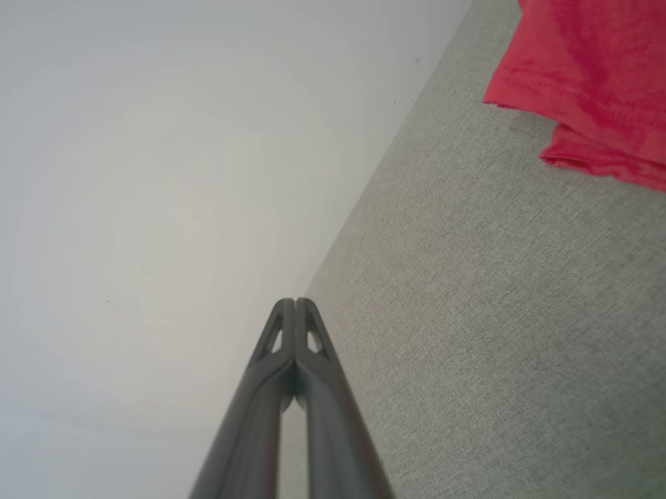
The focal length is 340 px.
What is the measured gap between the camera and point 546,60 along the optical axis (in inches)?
6.75

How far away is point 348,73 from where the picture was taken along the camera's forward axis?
537 mm

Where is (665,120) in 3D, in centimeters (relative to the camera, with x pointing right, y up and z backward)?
(12.4, 4.8, -13.7)

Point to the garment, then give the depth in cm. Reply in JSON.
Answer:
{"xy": [633, 77], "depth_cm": 14.4}

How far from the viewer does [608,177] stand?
164 mm

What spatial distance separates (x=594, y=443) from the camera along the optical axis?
0.14 meters

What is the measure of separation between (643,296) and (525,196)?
0.08m

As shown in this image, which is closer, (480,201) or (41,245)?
(480,201)

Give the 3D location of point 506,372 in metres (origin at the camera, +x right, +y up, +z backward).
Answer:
(0.084, -0.060, -0.177)

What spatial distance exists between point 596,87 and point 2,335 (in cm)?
99.7

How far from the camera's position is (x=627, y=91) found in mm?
147

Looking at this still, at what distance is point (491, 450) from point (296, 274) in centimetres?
57.8

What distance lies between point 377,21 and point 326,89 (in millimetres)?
117

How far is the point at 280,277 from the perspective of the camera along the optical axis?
0.72 meters

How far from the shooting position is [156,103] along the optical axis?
503mm

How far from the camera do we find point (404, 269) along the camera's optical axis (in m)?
0.27

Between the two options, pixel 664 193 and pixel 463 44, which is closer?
pixel 664 193

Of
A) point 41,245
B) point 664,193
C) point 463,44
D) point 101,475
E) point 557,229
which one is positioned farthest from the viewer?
point 101,475
